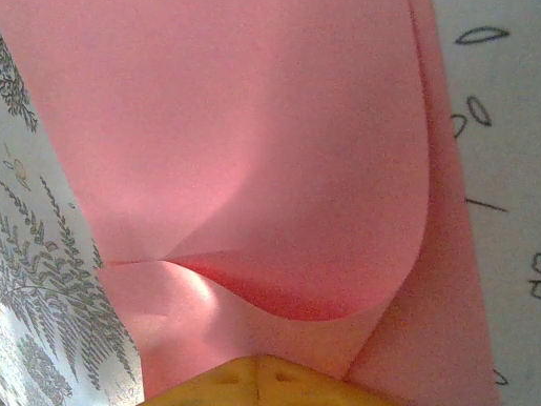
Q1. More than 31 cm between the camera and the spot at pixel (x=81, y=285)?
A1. No.

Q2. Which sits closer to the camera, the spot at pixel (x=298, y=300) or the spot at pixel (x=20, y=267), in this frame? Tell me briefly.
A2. That's the spot at pixel (x=298, y=300).

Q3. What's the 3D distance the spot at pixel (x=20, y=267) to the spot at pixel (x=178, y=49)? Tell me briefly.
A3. ~15.5 cm

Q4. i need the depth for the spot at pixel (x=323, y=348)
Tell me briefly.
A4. Roughly 7.7 cm from the viewpoint.

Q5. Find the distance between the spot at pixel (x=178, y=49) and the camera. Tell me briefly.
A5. The depth is 7.6 cm.

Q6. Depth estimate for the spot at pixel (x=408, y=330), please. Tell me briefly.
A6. Around 6.4 cm.

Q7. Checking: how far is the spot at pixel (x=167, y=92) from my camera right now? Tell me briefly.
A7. Somewhere near 8.2 cm.

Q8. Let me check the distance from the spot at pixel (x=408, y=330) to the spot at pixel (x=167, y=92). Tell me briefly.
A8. About 6.2 cm apart.

